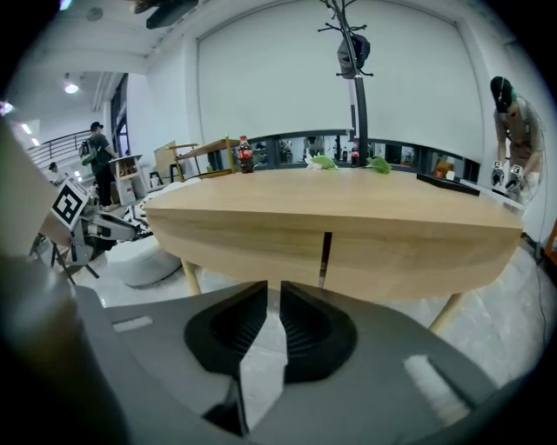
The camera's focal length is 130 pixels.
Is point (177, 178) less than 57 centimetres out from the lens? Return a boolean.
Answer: false
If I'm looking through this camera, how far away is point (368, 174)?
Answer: approx. 29.3 centimetres
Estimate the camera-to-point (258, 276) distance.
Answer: approx. 16.7 centimetres
